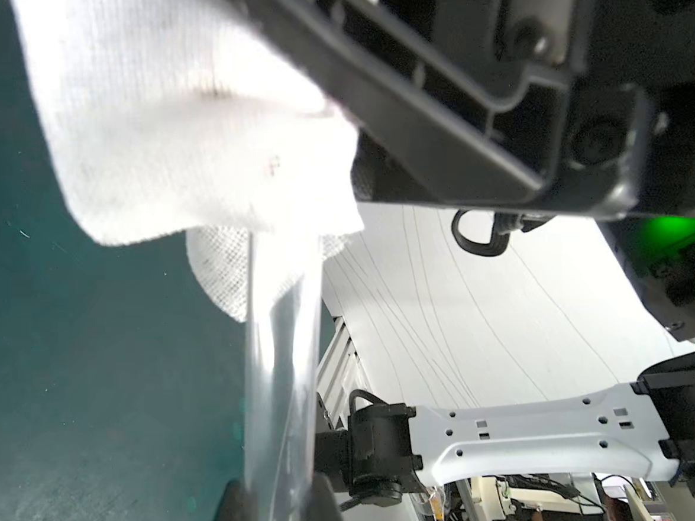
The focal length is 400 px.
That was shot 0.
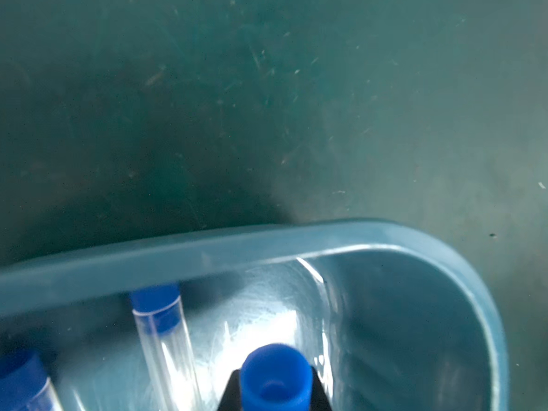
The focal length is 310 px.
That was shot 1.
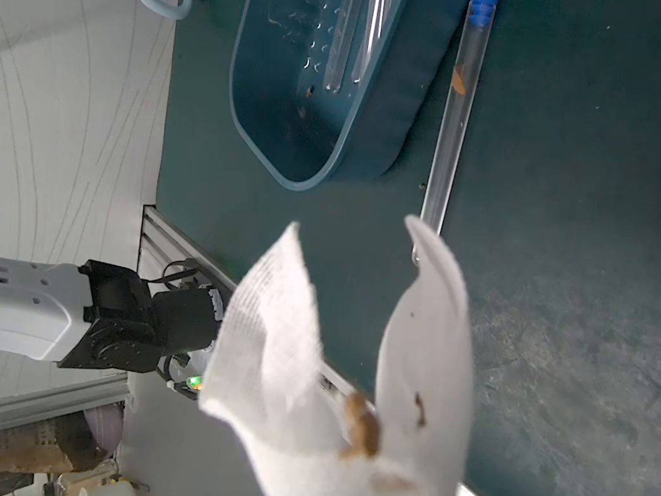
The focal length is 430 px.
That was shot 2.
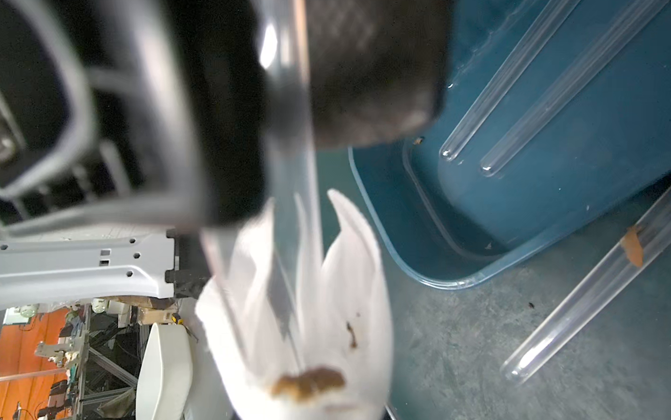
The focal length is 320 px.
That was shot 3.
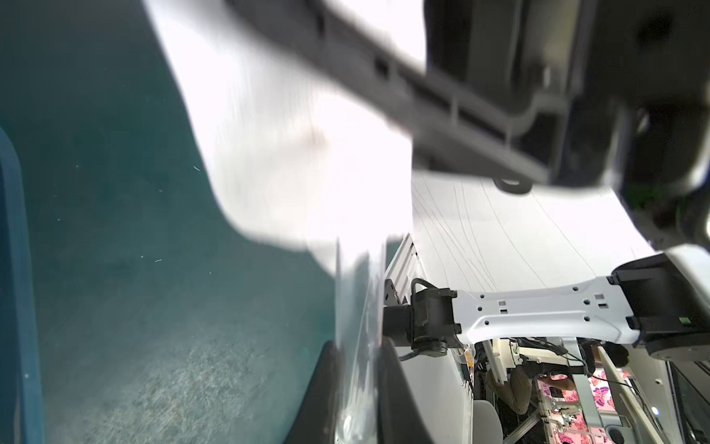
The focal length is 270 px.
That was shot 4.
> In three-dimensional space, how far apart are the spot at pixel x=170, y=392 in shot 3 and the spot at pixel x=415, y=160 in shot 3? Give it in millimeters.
About 595 millimetres.
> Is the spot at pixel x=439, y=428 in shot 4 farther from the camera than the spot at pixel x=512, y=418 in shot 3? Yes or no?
Yes.
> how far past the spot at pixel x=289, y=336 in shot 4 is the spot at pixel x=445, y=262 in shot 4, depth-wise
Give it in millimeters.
About 398 millimetres.
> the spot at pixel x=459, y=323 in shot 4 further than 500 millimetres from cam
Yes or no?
No.
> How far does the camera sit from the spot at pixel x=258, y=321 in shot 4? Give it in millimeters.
About 290 millimetres.
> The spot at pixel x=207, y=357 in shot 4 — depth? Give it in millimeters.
About 241 millimetres.
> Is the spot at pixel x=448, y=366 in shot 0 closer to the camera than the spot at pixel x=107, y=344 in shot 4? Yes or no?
No.
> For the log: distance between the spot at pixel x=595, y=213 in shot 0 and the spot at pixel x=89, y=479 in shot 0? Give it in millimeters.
About 293 millimetres.
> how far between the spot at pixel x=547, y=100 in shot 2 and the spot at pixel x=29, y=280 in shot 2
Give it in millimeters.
About 380 millimetres.
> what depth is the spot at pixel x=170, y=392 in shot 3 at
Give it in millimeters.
About 582 millimetres.
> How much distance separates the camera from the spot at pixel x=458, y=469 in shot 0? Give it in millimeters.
About 410 millimetres.
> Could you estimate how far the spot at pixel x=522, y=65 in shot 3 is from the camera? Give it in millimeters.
About 242 millimetres.
